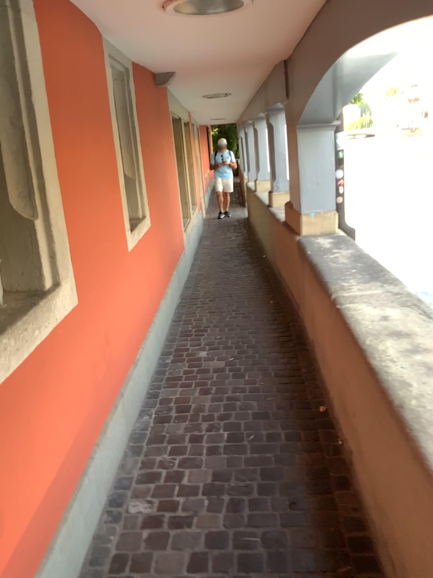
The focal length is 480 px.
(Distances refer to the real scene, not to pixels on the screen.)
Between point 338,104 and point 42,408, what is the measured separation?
8.18 ft

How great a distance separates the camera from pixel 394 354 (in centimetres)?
174

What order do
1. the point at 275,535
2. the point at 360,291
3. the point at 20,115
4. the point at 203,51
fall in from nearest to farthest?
the point at 20,115, the point at 275,535, the point at 360,291, the point at 203,51

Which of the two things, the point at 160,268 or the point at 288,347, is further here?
the point at 160,268

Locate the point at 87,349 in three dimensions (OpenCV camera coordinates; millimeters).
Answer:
(-553, 267, 2035)

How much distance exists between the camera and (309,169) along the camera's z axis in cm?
391

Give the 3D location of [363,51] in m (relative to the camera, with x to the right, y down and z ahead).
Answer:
(0.60, -0.96, 1.95)

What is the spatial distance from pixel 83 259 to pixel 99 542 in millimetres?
1126

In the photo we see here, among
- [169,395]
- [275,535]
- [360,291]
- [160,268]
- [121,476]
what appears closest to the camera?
[275,535]

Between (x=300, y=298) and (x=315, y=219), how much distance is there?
2.30ft

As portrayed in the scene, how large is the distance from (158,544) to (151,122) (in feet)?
10.7

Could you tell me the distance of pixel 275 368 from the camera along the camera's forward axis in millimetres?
3186

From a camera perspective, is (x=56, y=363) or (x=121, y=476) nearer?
(x=56, y=363)

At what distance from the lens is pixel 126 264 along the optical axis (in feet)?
9.12

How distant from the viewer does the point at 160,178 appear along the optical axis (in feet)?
14.0

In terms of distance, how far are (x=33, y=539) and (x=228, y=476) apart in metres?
0.96

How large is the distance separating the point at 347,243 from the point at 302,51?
130cm

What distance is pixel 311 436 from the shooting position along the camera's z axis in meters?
2.41

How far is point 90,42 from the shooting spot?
2.18 metres

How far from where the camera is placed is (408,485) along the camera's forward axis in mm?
1311

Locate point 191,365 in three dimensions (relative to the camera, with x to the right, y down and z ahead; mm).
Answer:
(-179, 545, 3314)

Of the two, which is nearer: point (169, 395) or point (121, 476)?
point (121, 476)

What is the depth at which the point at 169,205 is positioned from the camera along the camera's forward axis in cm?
468
